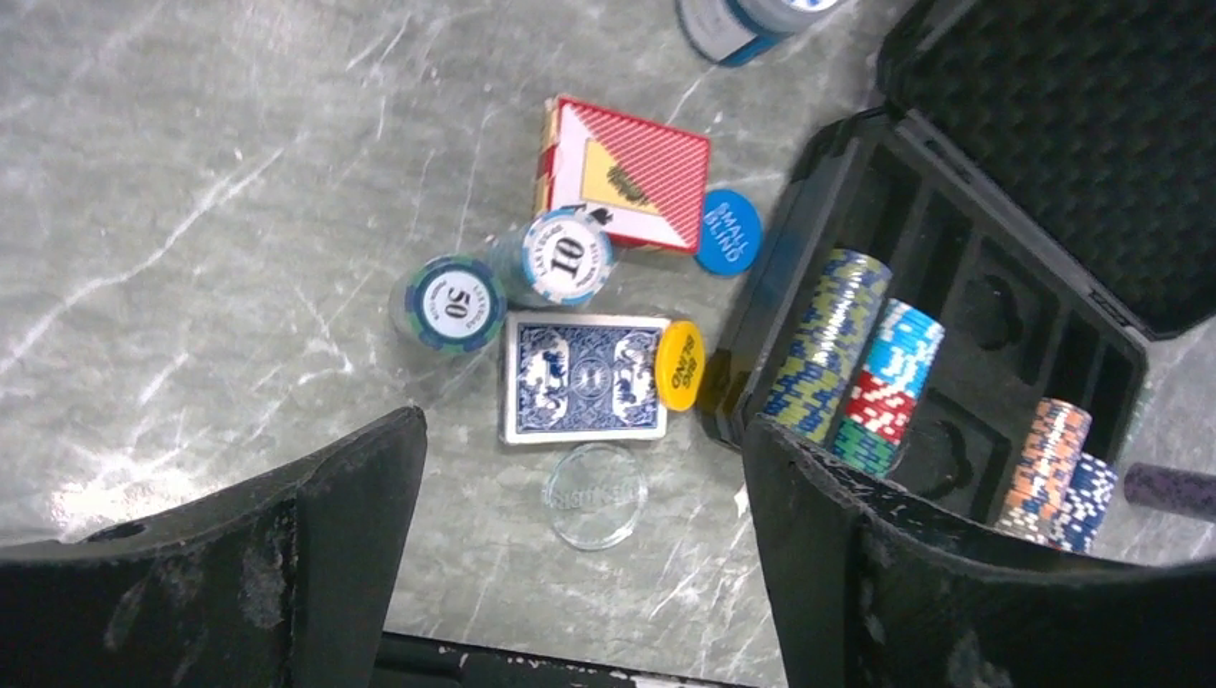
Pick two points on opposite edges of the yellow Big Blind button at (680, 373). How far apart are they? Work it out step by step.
Physical size: about 4.9 cm
Edges: (680, 321), (680, 410)
Size in pixels = 410 - 321 = 89 px
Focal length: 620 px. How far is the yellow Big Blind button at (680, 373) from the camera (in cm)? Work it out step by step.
Depth = focal length * physical size / size in pixels = 620 * 4.9 / 89 = 34.1 cm
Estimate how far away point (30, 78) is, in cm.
24.1
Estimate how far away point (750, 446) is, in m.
0.142
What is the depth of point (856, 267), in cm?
32.9
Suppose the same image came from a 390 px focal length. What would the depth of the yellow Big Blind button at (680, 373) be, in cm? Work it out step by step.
Depth = focal length * physical size / size in pixels = 390 * 4.9 / 89 = 21.5 cm
